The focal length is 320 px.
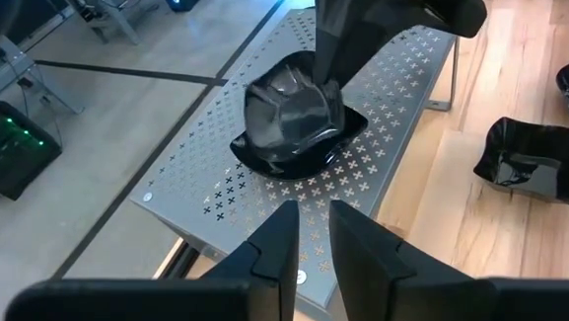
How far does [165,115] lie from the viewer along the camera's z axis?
2208mm

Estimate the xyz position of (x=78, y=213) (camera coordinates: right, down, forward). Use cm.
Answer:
(-121.1, 31.3, 186.6)

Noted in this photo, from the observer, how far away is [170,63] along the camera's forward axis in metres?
2.657

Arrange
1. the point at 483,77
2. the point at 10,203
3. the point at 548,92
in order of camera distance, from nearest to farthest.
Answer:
the point at 548,92 < the point at 483,77 < the point at 10,203

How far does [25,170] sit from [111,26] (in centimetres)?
205.4

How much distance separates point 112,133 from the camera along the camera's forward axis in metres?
2.278

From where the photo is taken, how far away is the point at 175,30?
3.048m

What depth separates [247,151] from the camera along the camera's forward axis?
0.257 meters

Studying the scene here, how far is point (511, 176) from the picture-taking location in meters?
0.334

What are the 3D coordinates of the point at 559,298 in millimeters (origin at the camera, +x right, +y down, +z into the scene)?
(31, 15, 35)

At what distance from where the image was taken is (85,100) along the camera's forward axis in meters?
2.728

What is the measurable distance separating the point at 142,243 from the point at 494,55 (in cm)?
160.3

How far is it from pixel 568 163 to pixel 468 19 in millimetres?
203

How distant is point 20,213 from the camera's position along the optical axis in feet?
6.715

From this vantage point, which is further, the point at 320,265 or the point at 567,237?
the point at 567,237

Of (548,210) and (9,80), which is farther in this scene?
(9,80)

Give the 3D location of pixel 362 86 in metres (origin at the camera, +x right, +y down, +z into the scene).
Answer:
(0.072, -0.069, 0.296)

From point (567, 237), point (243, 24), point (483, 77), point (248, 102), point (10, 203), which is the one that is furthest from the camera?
point (243, 24)

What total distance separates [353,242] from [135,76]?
3.024 metres

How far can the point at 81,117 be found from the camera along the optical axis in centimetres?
257.1

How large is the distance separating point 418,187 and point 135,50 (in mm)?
3276

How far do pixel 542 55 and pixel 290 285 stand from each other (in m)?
0.518
